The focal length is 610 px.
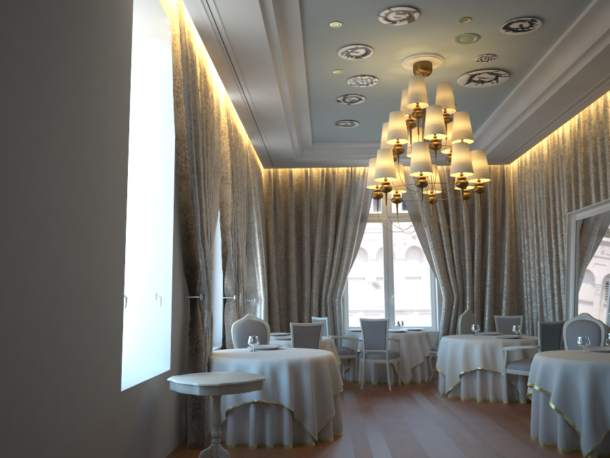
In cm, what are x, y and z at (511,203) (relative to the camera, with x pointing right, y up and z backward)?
(418, 51, -1232)

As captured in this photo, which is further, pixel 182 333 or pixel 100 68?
pixel 182 333

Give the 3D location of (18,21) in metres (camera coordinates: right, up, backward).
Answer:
(-1.38, 1.00, -2.89)

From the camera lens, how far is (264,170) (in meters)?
12.6

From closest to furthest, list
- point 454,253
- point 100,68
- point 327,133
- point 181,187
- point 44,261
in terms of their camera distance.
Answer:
point 44,261 < point 100,68 < point 181,187 < point 327,133 < point 454,253

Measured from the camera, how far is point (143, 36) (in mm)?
6063

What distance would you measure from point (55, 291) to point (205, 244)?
2988 millimetres

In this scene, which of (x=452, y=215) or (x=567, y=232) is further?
(x=452, y=215)

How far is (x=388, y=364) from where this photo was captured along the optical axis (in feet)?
31.3

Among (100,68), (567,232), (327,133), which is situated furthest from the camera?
(327,133)

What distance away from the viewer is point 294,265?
12063mm

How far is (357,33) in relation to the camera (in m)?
6.69

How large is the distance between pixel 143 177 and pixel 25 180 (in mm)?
2954

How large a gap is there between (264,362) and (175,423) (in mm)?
1029

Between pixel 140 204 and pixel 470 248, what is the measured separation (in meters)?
7.83

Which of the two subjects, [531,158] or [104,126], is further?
[531,158]

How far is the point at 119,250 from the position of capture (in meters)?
4.30

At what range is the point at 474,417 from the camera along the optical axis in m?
7.32

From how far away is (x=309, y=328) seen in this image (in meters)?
8.00

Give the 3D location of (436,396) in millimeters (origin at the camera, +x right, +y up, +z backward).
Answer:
(1918, -2431, -8916)

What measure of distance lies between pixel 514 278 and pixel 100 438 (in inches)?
390

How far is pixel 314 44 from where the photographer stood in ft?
22.9

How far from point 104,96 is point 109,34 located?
1.52ft
